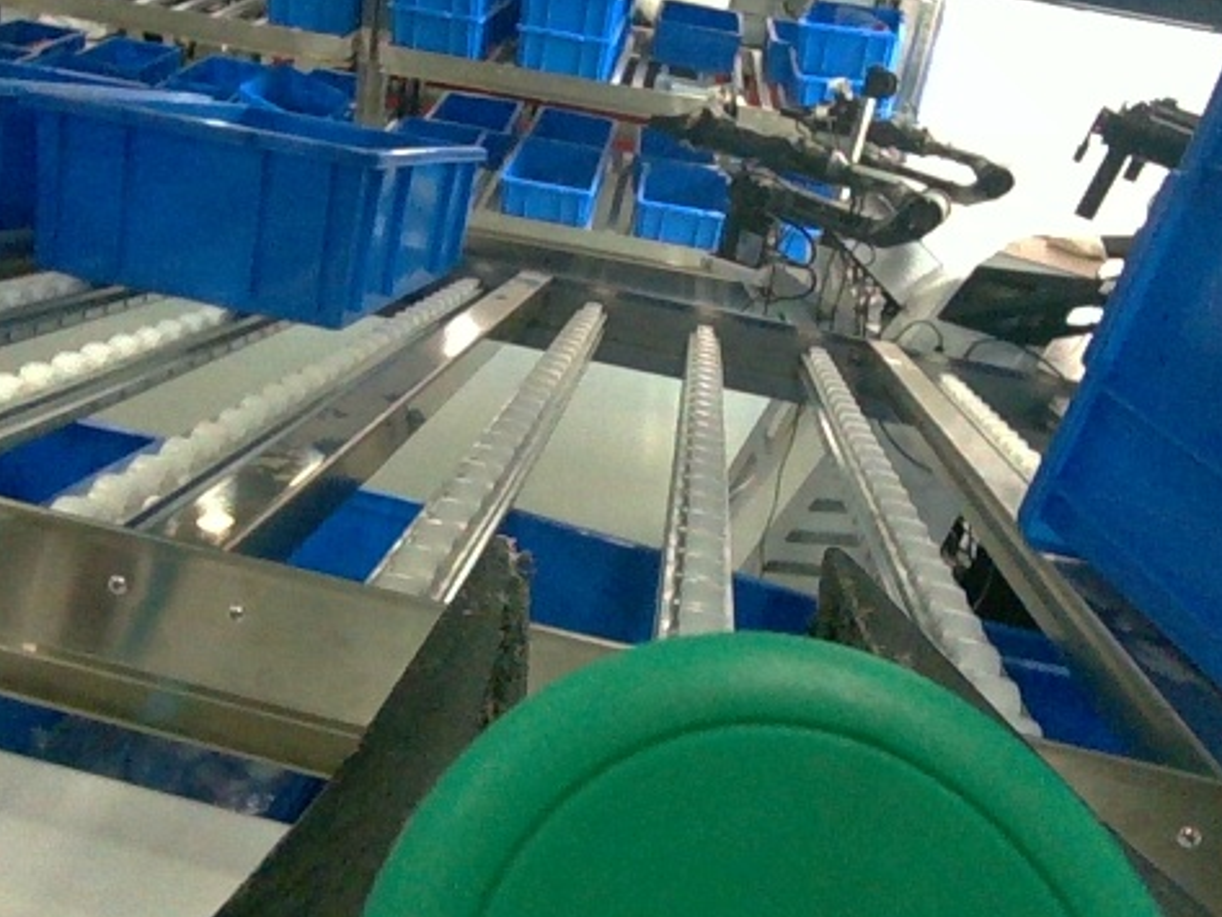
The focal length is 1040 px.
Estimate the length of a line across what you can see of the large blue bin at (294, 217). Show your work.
Actual size ≈ 45.3 cm
Edges: (35, 174), (464, 246)
Size in the image = √((464 - 35)² + (246 - 174)²) = 435 px
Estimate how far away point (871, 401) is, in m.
1.08
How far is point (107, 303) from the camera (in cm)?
93.6
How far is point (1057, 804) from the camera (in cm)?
6.6
